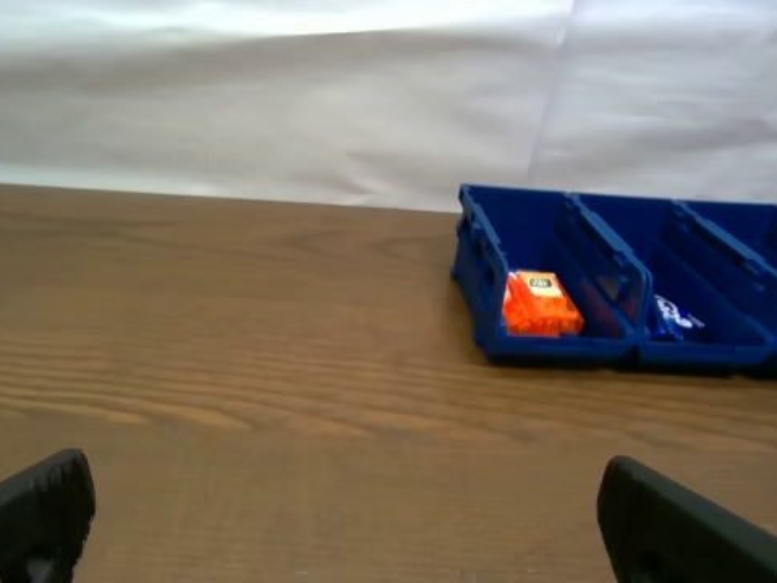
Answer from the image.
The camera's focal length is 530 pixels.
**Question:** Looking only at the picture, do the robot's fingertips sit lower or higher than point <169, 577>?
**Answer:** higher

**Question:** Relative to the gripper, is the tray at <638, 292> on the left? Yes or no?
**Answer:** no

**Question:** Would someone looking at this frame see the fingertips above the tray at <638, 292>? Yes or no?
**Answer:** no

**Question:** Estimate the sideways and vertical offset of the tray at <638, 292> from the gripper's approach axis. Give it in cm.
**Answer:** 19 cm right, 8 cm down

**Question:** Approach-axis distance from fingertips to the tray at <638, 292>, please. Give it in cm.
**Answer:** approximately 26 cm

